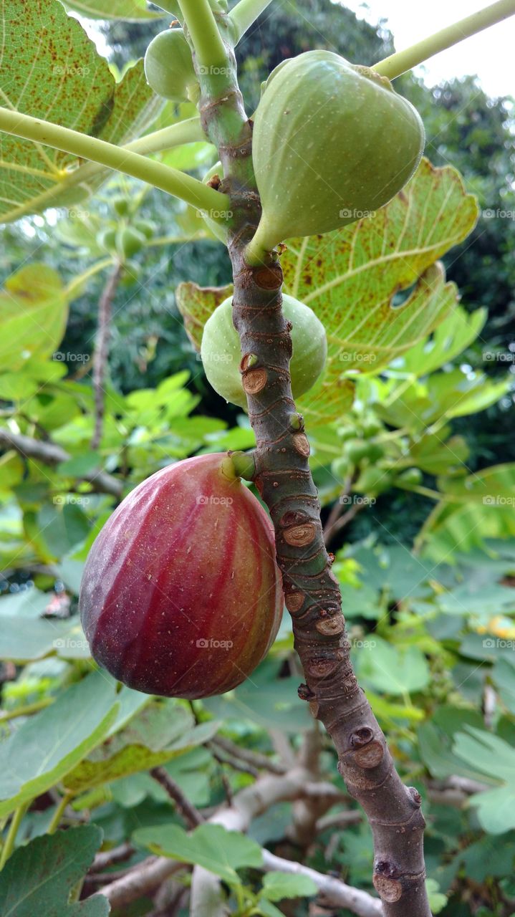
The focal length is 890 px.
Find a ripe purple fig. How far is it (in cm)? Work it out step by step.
Position in the image: (183, 582)
Edge pixels: (161, 694), (210, 455)
Size in the image = √((210 − 161)² + (694 − 455)²) = 244 px
Physical size ≈ 5.4 cm
Depth = focal length × physical size ÷ size in the image = 890 × 5.4 ÷ 244 = 19.7 cm
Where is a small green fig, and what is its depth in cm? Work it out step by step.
Position in the image: (329, 146)
Edge pixels: (258, 254), (371, 71)
Size in the image = √((371 − 258)² + (254 − 71)²) = 215 px
Physical size ≈ 4.5 cm
Depth = focal length × physical size ÷ size in the image = 890 × 4.5 ÷ 215 = 18.6 cm
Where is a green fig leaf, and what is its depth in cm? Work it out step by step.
Position in the image: (384, 271)
Edge pixels: (327, 380), (461, 180)
Size in the image = √((461 − 327)² + (380 − 180)²) = 241 px
Physical size ≈ 7.7 cm
Depth = focal length × physical size ÷ size in the image = 890 × 7.7 ÷ 241 = 28.4 cm
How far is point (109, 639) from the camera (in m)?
0.200
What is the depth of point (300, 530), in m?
0.188
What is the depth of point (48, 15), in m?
0.225
